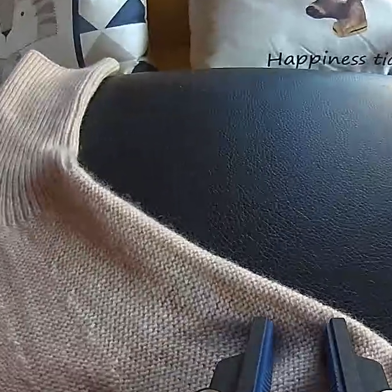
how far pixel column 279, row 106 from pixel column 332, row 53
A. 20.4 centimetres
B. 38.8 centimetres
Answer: B
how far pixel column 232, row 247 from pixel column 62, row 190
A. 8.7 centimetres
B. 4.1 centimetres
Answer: A
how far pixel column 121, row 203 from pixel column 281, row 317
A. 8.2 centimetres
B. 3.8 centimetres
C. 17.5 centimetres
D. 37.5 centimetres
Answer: A
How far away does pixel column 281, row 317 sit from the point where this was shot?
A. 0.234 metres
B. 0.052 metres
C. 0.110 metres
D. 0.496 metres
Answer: C
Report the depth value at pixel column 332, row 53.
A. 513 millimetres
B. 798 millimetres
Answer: A
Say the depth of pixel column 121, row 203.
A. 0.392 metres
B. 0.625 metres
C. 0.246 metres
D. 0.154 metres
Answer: D
